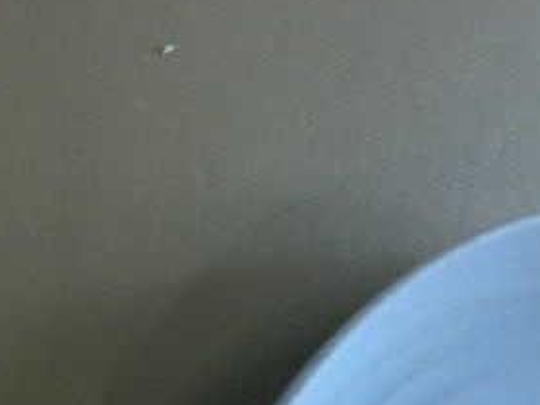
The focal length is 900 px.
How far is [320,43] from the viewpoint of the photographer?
21.6cm

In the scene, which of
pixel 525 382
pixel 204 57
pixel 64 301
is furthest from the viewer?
pixel 525 382

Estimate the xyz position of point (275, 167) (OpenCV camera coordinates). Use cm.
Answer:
(0.1, -0.8, 20.7)

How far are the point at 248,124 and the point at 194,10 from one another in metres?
0.03

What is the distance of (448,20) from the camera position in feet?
0.77

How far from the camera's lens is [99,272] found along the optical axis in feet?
0.60

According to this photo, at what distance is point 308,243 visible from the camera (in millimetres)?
208

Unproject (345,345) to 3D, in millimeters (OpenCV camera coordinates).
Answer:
(14, 27, 173)

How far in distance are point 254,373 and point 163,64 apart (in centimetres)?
7.0

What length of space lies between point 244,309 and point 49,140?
5.6 cm

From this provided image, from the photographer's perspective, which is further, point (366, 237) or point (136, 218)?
point (366, 237)

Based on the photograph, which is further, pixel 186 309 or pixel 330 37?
pixel 330 37

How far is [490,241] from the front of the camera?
0.626ft

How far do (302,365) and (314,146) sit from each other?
0.05 m

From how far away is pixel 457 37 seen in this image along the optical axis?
23.5cm

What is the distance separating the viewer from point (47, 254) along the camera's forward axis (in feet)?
0.59

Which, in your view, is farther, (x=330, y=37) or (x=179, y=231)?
(x=330, y=37)

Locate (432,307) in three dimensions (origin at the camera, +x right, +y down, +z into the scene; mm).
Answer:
(33, 22, 192)

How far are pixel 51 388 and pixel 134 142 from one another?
5.5 centimetres

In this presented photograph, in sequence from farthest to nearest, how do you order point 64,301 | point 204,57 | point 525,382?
point 525,382, point 204,57, point 64,301

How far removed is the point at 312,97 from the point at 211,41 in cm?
2.7

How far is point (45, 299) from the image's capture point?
178mm

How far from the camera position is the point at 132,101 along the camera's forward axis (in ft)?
0.63
